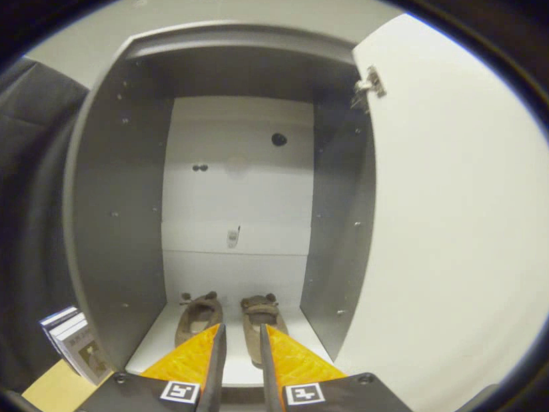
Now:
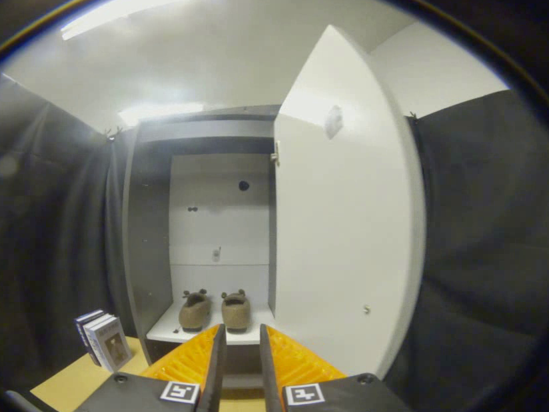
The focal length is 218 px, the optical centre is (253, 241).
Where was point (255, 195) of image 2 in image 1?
[295, 154]
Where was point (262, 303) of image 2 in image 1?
[293, 309]
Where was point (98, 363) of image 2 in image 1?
[77, 373]
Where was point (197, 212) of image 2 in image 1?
[207, 172]
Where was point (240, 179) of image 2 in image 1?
[275, 130]
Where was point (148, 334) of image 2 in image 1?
[130, 363]
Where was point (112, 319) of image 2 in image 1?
[85, 323]
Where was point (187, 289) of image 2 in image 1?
[188, 291]
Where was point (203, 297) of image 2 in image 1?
[213, 305]
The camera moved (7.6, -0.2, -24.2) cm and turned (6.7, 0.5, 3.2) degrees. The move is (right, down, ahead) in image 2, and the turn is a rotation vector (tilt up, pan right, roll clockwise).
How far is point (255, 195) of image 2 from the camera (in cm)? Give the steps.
Match in image 1: (295, 154)
Lens distortion: too large to triangulate
Estimated depth ≈ 72.8 cm
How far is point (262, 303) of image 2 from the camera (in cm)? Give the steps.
Match in image 1: (293, 309)
Lens distortion: too large to triangulate
Estimated depth ≈ 73.4 cm
